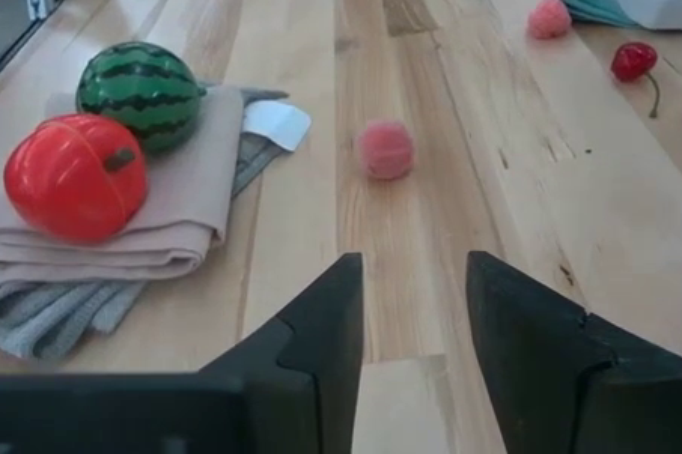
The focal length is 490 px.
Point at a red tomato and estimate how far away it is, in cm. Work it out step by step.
Position in the image: (74, 175)
Endpoints: (36, 227), (121, 126)
Span in the image = √((121 − 36)² + (227 − 126)²) = 132 px
True span ≈ 5.8 cm
Depth = focal length × true span ÷ span in the image = 490 × 5.8 ÷ 132 = 21.5 cm
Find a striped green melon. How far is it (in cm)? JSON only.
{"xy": [137, 87], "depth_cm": 24.4}
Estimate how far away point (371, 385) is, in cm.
19.2
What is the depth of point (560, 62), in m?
0.324
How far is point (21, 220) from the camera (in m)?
0.236
